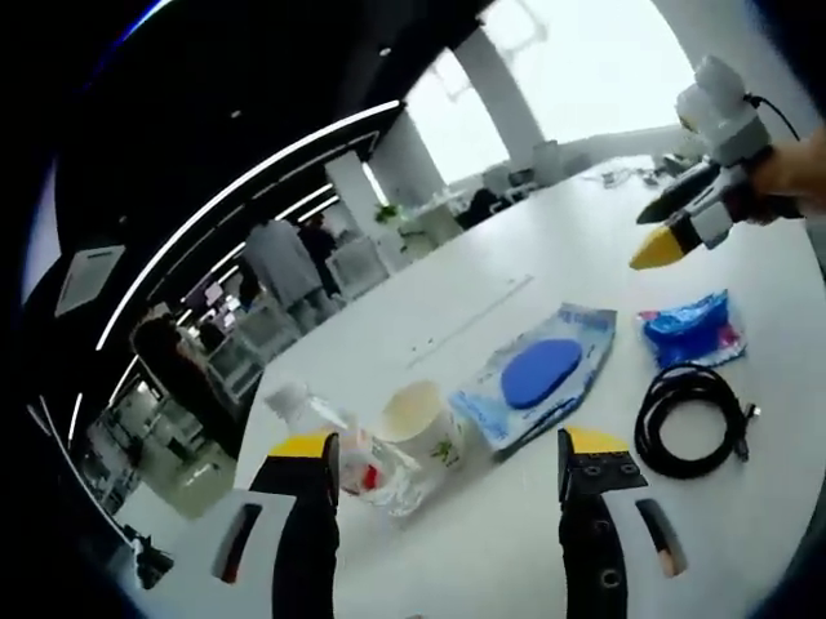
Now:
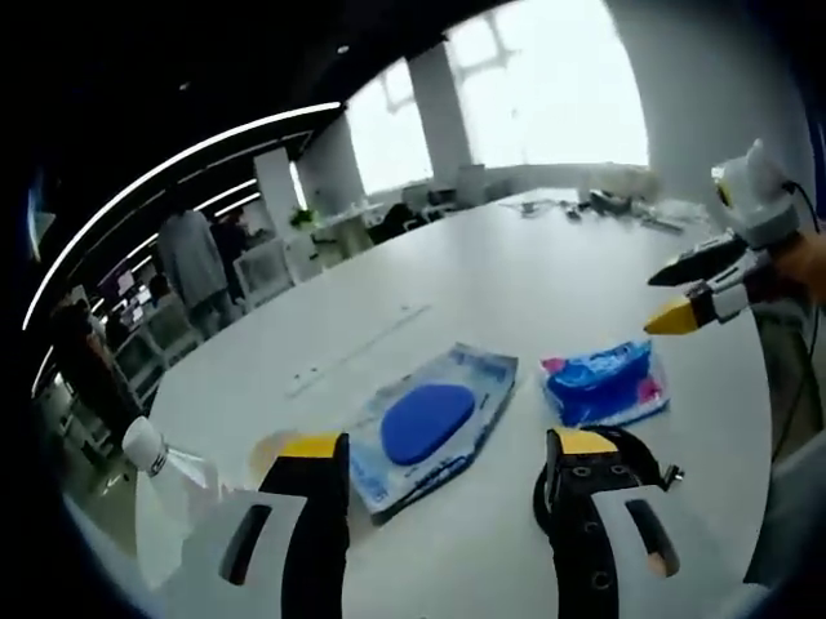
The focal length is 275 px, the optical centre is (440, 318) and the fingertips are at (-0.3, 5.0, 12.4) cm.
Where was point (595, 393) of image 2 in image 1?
[683, 339]
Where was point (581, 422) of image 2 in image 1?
[674, 362]
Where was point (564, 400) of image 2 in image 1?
[658, 344]
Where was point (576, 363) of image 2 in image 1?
[666, 313]
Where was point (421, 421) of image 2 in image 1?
[535, 371]
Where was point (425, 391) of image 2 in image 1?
[538, 346]
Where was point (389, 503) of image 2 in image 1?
[509, 442]
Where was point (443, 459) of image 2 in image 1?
[557, 401]
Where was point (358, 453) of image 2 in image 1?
[479, 405]
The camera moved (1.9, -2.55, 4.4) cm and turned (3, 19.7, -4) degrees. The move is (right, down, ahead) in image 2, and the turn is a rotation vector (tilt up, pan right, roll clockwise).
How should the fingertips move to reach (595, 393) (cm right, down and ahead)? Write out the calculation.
Match in image 1: (683, 339)
Lens distortion: too large to triangulate
Depth by eye ≈ 22.9 cm
Right of the camera ≈ 15.1 cm
Down from the camera ≈ 7.4 cm
Offset = (right, down, depth) - fingertips = (15.1, 7.4, 22.9) - (-0.3, 5.0, 12.4) = (15.4, 2.4, 10.5) cm
Between the fingers? no
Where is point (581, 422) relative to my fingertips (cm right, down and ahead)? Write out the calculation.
Match in image 1: (674, 362)
Lens distortion: large, but it mostly cancels out here
With the camera's turn undone = (674, 362) rotated by (-3, -19.7, 4) degrees = (542, 378)
Disparity in y = 378 - 422 = -44 px
Pixels from centre = 378 - 318 = 60 px
Depth = (focal length × move down - pixels from centre × move ahead) / disparity = (275 × (-2.55) - 60 × 4.4) / (-44) = (-701.25 - 264) / (-44) = -965.25 / (-44) = 21.9 cm
Right of the camera ≈ 13.2 cm
Down from the camera ≈ 9.7 cm
Offset = (right, down, depth) - fingertips = (13.2, 9.7, 21.9) - (-0.3, 5.0, 12.4) = (13.5, 4.7, 9.5) cm
Between the fingers? no
